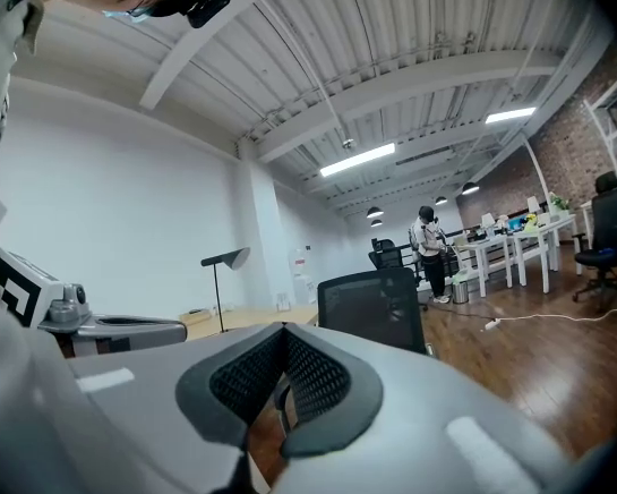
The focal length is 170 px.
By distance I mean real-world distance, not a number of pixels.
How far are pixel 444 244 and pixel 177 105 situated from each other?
13.278ft

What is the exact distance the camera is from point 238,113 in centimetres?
166.9

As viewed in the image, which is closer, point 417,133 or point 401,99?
point 401,99

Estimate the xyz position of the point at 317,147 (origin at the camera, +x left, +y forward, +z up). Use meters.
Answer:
(-0.196, 2.836, 1.792)

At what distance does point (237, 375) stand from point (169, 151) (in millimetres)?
2028

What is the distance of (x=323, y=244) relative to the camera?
446.8 cm

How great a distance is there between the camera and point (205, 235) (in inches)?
60.24

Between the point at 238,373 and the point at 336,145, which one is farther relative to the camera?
the point at 336,145

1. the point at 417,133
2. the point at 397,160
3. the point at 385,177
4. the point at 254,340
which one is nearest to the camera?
the point at 254,340

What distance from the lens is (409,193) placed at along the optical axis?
4.601 meters

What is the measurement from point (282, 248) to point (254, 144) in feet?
5.246

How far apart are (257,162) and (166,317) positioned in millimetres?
2156

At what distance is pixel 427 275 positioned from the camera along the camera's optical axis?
2.579 meters

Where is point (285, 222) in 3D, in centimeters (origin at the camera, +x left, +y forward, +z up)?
(40.9, 306.0, 44.3)

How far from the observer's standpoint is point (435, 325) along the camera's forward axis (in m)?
1.806

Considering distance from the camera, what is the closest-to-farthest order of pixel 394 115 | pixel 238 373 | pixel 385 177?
pixel 238 373 → pixel 394 115 → pixel 385 177

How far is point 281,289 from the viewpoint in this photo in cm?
204.6

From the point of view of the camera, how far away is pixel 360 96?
1.586 metres

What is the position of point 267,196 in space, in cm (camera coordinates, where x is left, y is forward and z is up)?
(55.1, 222.9, 69.1)

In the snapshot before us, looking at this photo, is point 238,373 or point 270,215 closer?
point 238,373

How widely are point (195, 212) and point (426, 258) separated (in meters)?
3.195

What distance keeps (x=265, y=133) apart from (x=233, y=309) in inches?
93.01

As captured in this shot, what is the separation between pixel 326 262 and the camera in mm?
4393
